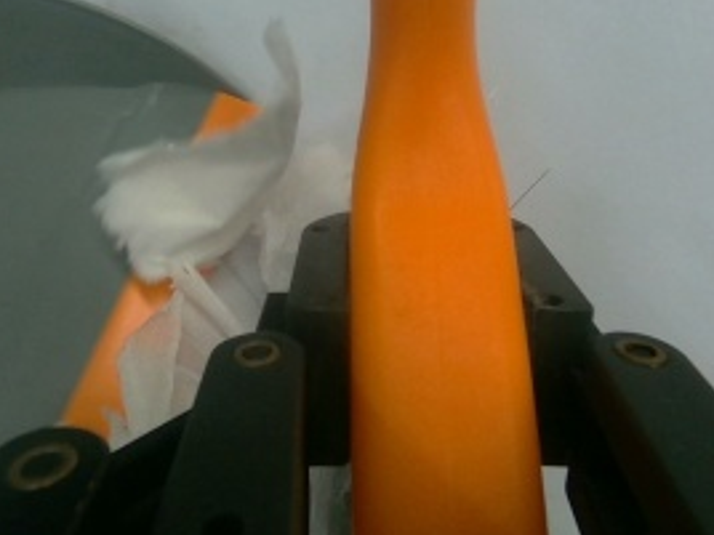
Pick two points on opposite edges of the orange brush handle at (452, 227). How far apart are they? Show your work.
True size: about 2.3 cm
Edges: (353, 231), (510, 226)
Size in pixels = sqrt((510 - 353)^2 + (231 - 226)^2) = 157 px
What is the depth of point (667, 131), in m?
0.172
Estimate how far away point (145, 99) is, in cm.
17.4
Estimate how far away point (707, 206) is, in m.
0.162
